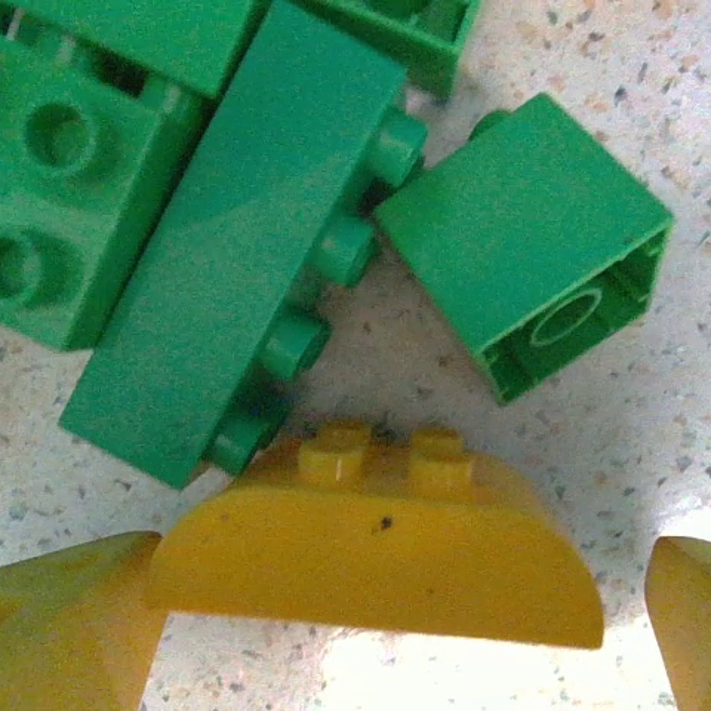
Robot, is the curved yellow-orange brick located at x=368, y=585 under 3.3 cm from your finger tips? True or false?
true
